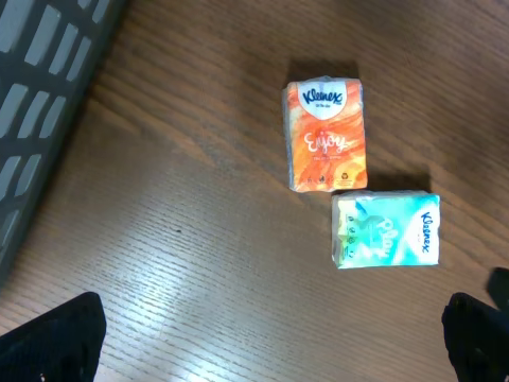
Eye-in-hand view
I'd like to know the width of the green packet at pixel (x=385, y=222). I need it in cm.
5.1
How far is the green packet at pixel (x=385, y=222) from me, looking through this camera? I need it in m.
0.237
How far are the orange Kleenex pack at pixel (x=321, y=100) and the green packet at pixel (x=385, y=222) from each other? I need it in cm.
9.4
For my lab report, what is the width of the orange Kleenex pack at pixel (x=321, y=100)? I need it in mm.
54
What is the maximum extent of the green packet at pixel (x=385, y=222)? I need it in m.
0.074
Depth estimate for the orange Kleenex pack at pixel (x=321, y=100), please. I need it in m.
0.229
